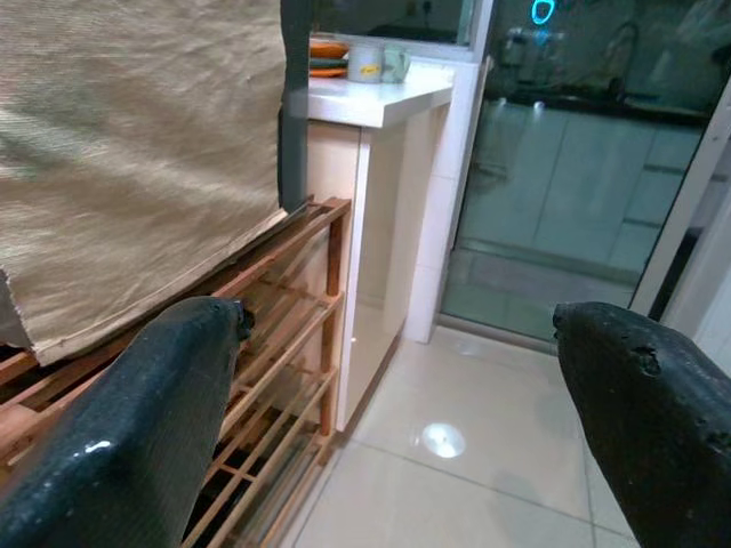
Need depth of pixel <171, 33> from the camera. Use mm. Leave out the unit.
359
Estimate the camera's range to pixel <679, 26>. Use mm. Leave out the unit.
1039
Out of pixel <69, 43> and pixel <165, 202>, which one is the farther away?
pixel <165, 202>
